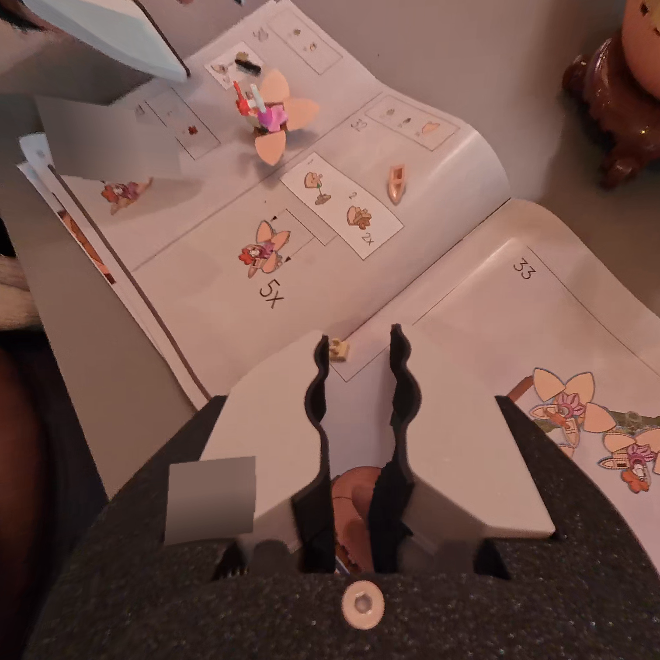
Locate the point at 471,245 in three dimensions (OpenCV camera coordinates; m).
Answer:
(0.069, -0.040, 0.165)

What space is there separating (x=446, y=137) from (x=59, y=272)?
0.674ft

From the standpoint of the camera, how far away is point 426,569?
123 mm

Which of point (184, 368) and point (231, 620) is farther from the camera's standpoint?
point (184, 368)

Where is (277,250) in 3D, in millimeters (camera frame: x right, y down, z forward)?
(-24, -38, 181)

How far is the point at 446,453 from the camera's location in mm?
73

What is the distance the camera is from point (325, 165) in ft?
0.634

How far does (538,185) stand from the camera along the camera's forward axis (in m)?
0.171

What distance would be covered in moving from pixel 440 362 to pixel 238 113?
0.191 meters

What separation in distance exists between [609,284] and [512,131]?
0.309 ft

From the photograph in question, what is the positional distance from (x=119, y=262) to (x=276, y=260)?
3.25 inches

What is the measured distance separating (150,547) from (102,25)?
19.1cm

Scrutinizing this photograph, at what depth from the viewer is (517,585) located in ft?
0.159

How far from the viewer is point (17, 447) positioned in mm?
218

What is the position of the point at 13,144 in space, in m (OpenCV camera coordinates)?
(-0.180, -0.106, 0.236)

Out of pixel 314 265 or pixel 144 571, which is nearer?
pixel 144 571

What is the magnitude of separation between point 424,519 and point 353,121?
0.663 feet

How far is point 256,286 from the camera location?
0.580 feet

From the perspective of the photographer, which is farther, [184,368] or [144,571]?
[184,368]

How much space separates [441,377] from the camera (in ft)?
0.317

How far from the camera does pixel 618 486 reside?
12.2 cm
